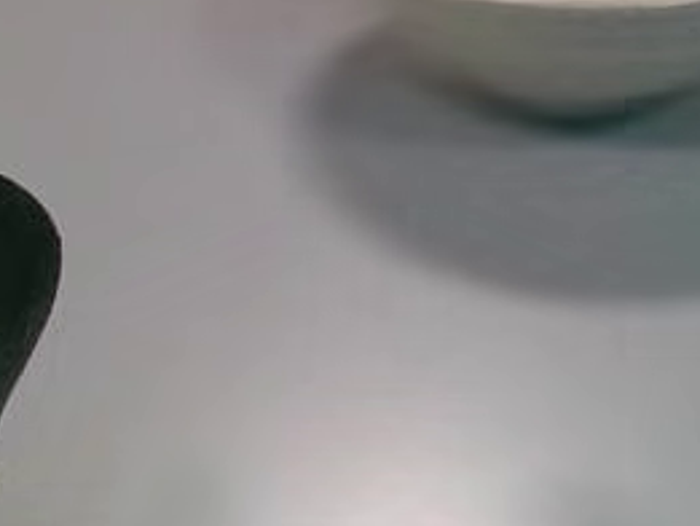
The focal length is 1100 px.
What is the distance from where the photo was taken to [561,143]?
0.957 feet

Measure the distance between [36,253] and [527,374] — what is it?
0.490 feet

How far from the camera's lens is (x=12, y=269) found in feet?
0.302

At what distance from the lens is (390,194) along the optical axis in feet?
0.913

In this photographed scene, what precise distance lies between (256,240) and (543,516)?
0.099 metres

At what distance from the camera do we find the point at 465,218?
0.271m

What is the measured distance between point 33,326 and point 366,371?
0.454 feet

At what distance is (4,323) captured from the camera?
89 millimetres

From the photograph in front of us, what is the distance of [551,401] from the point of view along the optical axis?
225mm

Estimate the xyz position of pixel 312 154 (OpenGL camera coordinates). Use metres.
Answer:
(-0.010, 0.029, -0.290)

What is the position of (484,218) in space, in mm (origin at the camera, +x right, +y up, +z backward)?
(33, 11, -271)

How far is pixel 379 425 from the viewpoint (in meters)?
0.222

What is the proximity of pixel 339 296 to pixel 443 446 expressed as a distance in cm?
4.8

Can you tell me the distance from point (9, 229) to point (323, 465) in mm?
130

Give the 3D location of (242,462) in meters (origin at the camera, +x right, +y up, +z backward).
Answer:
(-0.021, -0.038, -0.214)

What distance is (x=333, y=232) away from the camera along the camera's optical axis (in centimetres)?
26.8

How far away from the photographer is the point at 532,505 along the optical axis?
206 millimetres
